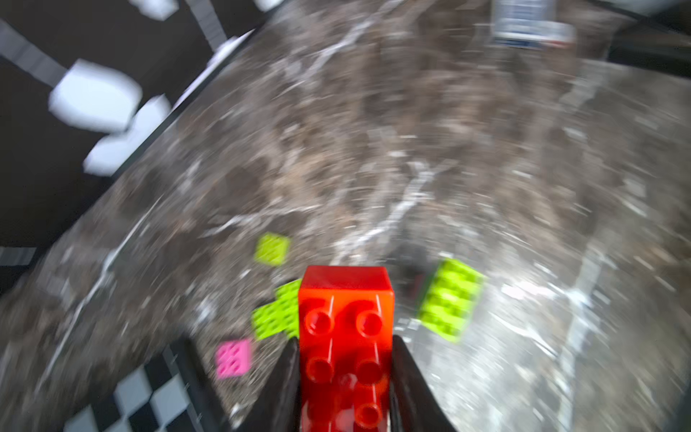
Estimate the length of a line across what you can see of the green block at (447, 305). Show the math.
Actual span ≈ 6.4 cm
Edge pixels: (436, 332), (466, 265)
Span in pixels = √((466 − 436)² + (332 − 265)²) = 73 px
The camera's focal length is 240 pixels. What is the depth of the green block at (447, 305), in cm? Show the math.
Distance from the camera = focal length × actual span / span in pixels = 240 × 6.4 / 73 = 21.0 cm
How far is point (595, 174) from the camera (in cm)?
32.1
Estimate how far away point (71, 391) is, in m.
0.296
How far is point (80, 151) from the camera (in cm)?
35.3
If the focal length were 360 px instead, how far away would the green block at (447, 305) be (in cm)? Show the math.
Distance from the camera = focal length × actual span / span in pixels = 360 × 6.4 / 73 = 31.6 cm
